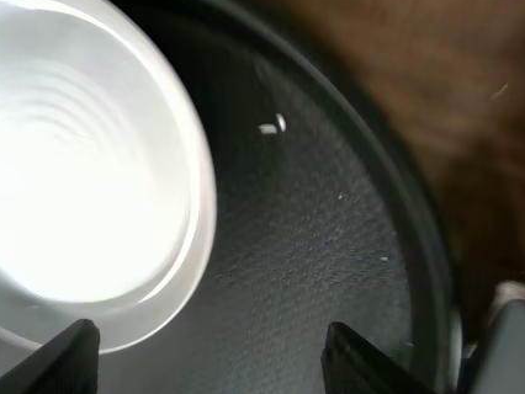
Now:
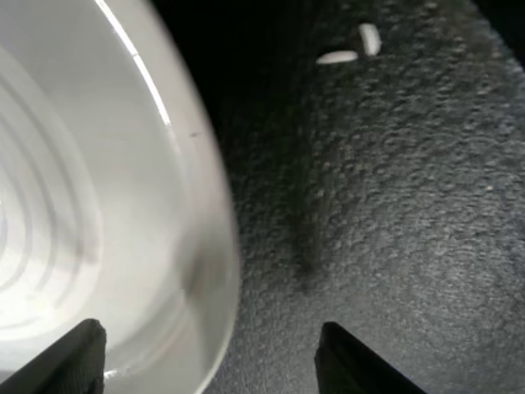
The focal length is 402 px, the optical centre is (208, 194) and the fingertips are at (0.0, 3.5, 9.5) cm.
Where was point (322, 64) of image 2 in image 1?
[261, 130]
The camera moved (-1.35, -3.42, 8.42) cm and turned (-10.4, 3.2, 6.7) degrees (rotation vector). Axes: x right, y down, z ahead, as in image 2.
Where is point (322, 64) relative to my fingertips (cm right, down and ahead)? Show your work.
In image 1: (261, 130)
Lens distortion: small
Without the rotation = (261, 130) rotated by (10.4, -3.2, -6.7) degrees = (228, 48)
Disparity in x = 228 − 322 = -94 px
Pixels from centre = 228 − 208 = 20 px
Depth = (focal length × move right − pixels from centre × move ahead) / disparity = (402 × (-1.35) − 20 × 8.42) / (-94) = (-542.7 − 168.4) / (-94) = -711.1 / (-94) = 7.6 cm
Right of the camera = (x − centre x) × depth / focal length = (322 − 208) × 7.6 / 402 = 2.2 cm
Down from the camera = (y − centre y) × depth / focal length = (64 − 194) × 7.6 / 402 = -2.5 cm
Offset = (right, down, depth) − fingertips = (2.2, -2.5, 7.6) − (0.0, 3.5, 9.5) = (2.2, -6.0, -1.9) cm
If I closed now, would that point be between the fingertips? no
